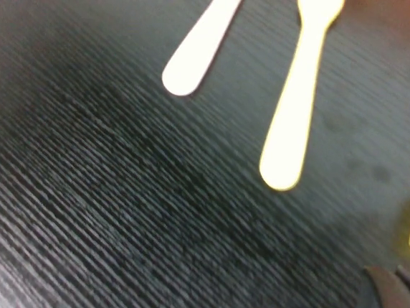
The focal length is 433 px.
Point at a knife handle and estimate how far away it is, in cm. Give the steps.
Pixel: (198, 49)
Endpoints: (186, 35), (216, 52)
Size in the image = √((216 − 186)² + (52 − 35)²) = 34 px
Real size ≈ 2.3 cm
Depth = focal length × real size / size in the image = 433 × 2.3 / 34 = 29.3 cm
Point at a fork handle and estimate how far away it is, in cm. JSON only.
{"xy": [294, 108], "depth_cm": 26.1}
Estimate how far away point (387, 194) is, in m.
0.256
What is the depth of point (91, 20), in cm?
29.2
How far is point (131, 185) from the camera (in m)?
0.263
